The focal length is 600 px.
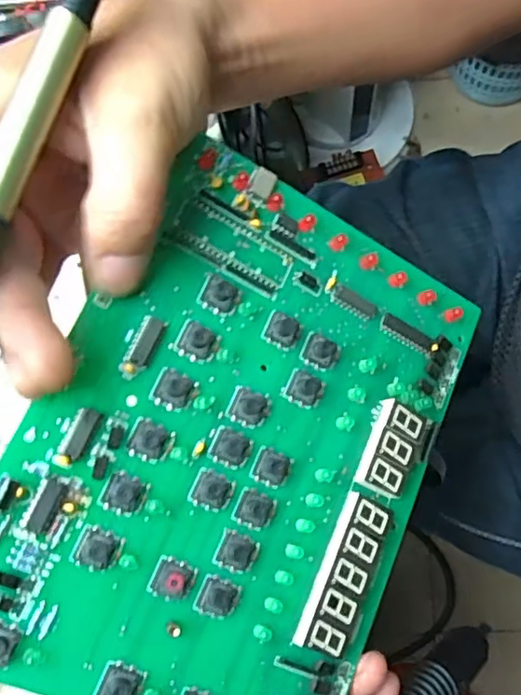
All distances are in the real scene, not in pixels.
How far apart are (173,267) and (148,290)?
1.4 cm

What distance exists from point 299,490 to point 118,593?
0.080 m

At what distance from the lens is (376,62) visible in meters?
0.310

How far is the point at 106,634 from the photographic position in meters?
0.210

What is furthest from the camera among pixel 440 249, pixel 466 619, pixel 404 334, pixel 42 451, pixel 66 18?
pixel 466 619

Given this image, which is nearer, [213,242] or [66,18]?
[66,18]

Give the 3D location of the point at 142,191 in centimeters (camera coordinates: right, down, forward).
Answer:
(-3.9, -5.2, 21.0)

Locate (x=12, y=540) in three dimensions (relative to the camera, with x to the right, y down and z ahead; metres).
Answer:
(-0.085, 0.067, 0.206)

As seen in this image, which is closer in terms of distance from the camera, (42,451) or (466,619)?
(42,451)

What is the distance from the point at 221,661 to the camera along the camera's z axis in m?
0.220

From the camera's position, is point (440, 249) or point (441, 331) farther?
point (440, 249)

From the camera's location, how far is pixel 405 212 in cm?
42.5

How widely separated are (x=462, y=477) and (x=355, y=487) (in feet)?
0.691

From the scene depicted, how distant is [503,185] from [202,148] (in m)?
0.263

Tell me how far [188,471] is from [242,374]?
0.147 feet

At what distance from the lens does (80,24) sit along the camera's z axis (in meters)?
0.195

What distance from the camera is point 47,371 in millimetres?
192

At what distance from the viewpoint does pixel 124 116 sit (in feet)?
0.678

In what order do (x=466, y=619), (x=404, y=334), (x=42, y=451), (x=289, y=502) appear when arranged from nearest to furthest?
(x=42, y=451), (x=289, y=502), (x=404, y=334), (x=466, y=619)

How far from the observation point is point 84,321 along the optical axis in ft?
0.754

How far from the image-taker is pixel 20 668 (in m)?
0.200

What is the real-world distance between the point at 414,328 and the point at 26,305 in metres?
0.163

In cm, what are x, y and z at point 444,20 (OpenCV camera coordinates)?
(9.2, -16.0, 30.7)
